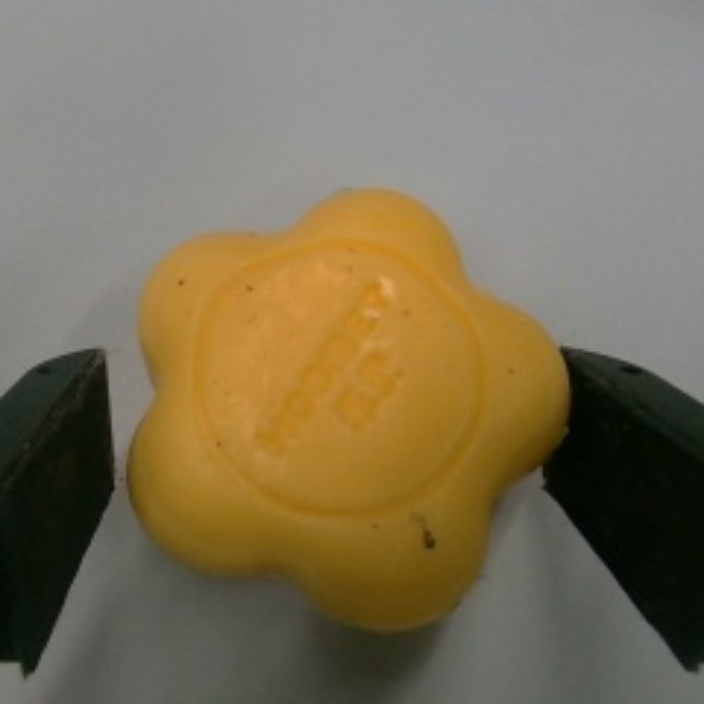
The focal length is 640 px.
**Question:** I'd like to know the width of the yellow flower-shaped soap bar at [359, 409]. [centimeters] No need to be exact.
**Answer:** roughly 6 centimeters

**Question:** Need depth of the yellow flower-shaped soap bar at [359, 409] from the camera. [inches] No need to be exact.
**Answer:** roughly 3 inches

